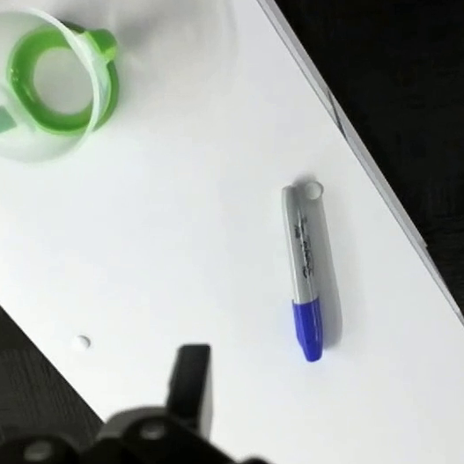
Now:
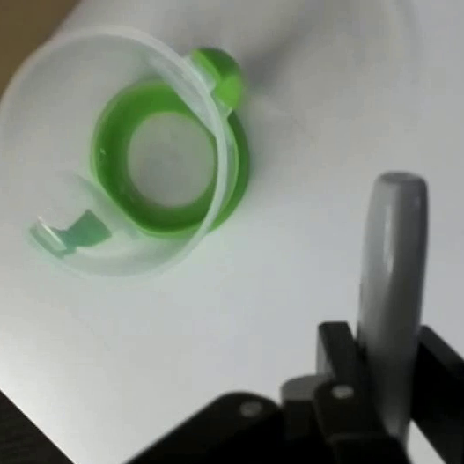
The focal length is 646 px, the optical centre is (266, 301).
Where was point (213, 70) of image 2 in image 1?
[97, 47]
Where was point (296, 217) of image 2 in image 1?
[145, 137]
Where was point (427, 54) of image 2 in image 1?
[240, 51]
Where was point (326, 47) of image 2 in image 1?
[178, 30]
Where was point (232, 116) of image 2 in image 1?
[110, 63]
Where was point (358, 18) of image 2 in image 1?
[200, 17]
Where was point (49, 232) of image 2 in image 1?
out of view
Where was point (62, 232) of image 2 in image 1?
out of view
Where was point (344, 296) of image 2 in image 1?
[170, 193]
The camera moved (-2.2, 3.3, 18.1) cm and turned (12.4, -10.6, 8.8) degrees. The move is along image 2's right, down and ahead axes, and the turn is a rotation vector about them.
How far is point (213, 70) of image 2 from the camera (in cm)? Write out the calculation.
Same point in image 1: (97, 47)
Lens distortion: small
Without the rotation = (97, 47) rotated by (-12.4, 10.6, -8.8) degrees = (202, 220)
Shift in y = 220 − 70 = 150 px
Pixels from centre = 220 − 301 = -81 px
Depth = (focal length × move down − pixels from centre × move ahead) ÷ shift = (646 × 3.3 − (-81) × 18.1) ÷ 150 = (2131.8 − (-1466.1)) ÷ 150 = 3597.9 ÷ 150 = 24.0 cm
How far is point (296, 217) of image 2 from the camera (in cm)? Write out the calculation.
Same point in image 1: (145, 137)
Lens distortion: small
Without the rotation = (145, 137) rotated by (-12.4, 10.6, -8.8) degrees = (256, 292)
Shift in y = 292 − 217 = 75 px
Pixels from centre = 292 − 301 = -9 px
Depth = (focal length × move down − pixels from centre × move ahead) ÷ shift = (646 × 3.3 − (-9) × 18.1) ÷ 75 = (2131.8 − (-162.9)) ÷ 75 = 2294.7 ÷ 75 = 30.6 cm
